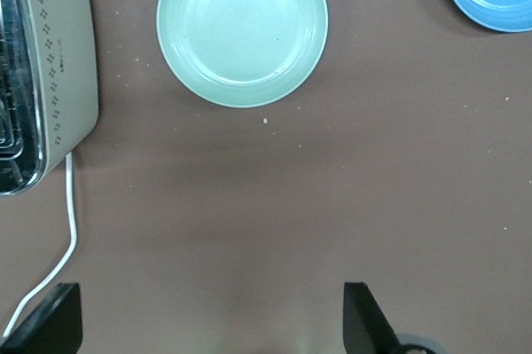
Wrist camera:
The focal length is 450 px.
Sideways and up-down adjustment to point the claw at the mint-green plate @ (241, 20)? Give it in inches. Digits only. Use signs: + is right and down.
[+0.3, -6.0]
From this vantage point, how far off is the mint-green plate @ (241, 20)? Give it in inches. Digits only.
20.9
